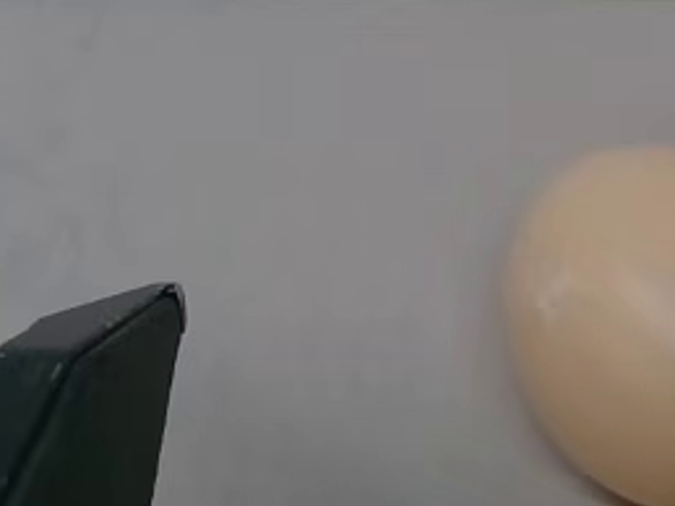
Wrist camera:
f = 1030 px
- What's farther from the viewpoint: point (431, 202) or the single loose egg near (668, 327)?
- Point (431, 202)
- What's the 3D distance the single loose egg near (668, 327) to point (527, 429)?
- Roughly 3.2 centimeters
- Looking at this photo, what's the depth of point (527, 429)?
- Roughly 14.4 centimeters
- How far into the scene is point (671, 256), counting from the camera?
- Roughly 12.1 centimeters
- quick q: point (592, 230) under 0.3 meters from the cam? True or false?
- True
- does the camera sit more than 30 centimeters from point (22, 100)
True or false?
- False
